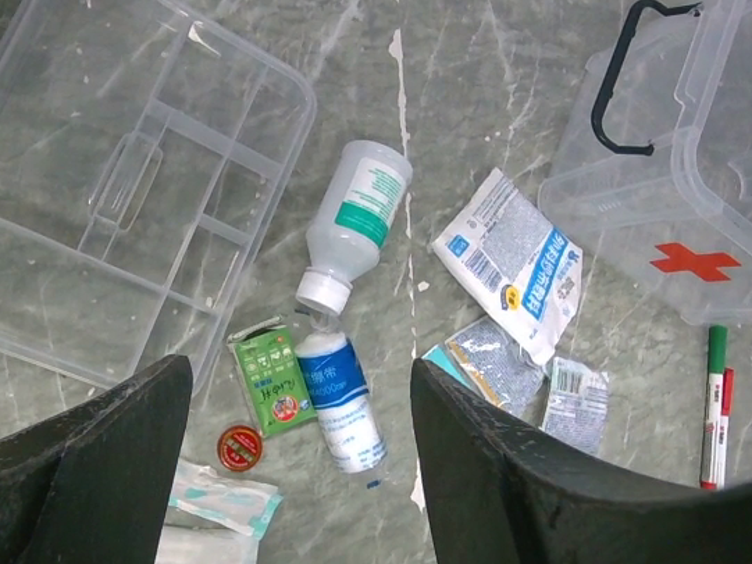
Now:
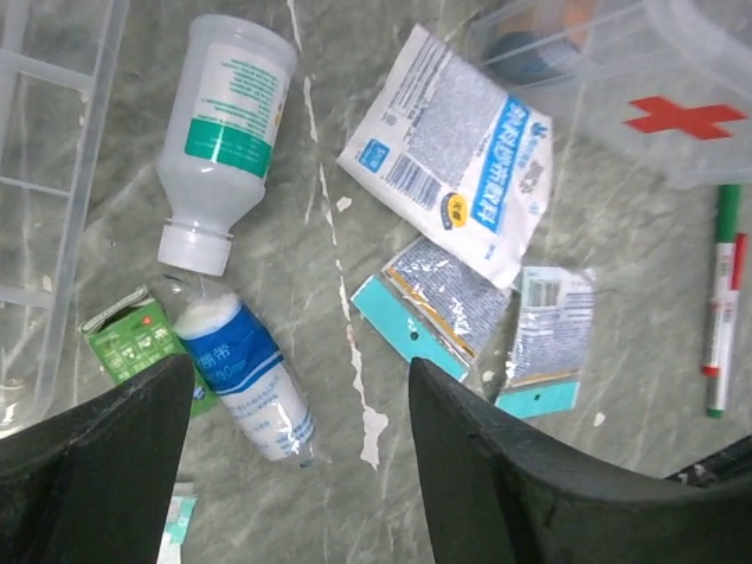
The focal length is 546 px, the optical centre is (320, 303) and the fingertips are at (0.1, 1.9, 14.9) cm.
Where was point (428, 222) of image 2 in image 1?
[490, 302]
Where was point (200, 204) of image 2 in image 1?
[337, 259]
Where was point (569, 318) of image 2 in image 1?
[588, 408]
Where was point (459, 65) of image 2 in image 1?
[521, 200]
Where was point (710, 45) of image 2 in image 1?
[715, 207]
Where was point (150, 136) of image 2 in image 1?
[299, 214]
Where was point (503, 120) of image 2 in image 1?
[549, 243]
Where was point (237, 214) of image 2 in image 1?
[359, 272]
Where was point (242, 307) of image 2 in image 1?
[348, 343]
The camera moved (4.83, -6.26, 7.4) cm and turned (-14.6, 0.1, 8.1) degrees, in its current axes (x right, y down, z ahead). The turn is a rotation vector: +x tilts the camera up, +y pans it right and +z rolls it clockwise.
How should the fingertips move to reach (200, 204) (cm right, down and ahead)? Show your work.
In image 1: (337, 259)
Lens distortion: small
Corrected for the turn = (337, 259) rotated by (14.6, -0.1, -8.1) degrees = (320, 111)
Parallax in x = 320 − 200 = 120 px
Pixels from centre = 320 − 320 = 0 px
Depth = (focal length × move right − pixels from centre × move ahead) / parallax = (546 × 4.83 − 0 × 7.4) / 120 = (2637.18 − 0) / 120 = 2637.18 / 120 = 22.0 cm
Right of the camera = (x − centre x) × depth / focal length = (200 − 320) × 22.0 / 546 = -4.8 cm
Down from the camera = (y − centre y) × depth / focal length = (204 − 303) × 22.0 / 546 = -4.0 cm
From the fingertips = (right, down, depth) − fingertips = (-4.8, -4.0, 22.0) − (0.1, 1.9, 14.9) = (-4.9, -5.9, 7.1) cm
Between the fingers? no
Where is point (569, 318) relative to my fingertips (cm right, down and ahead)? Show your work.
In image 1: (588, 408)
Lens distortion: small
Corrected for the turn = (588, 408) rotated by (14.6, -0.1, -8.1) degrees = (587, 230)
Parallax in y = 230 − 318 = -88 px
Pixels from centre = 230 − 303 = -73 px
Depth = (focal length × move down − pixels from centre × move ahead) / parallax = (546 × (-6.26) − (-73) × 7.4) / (-88) = (-3417.96 − (-540.2)) / (-88) = -2877.76 / (-88) = 32.7 cm
Right of the camera = (x − centre x) × depth / focal length = (569 − 320) × 32.7 / 546 = 14.9 cm
Down from the camera = (y − centre y) × depth / focal length = (318 − 303) × 32.7 / 546 = 0.9 cm
From the fingertips = (right, down, depth) − fingertips = (14.9, 0.9, 32.7) − (0.1, 1.9, 14.9) = (14.8, -1.0, 17.8) cm
Between the fingers? no
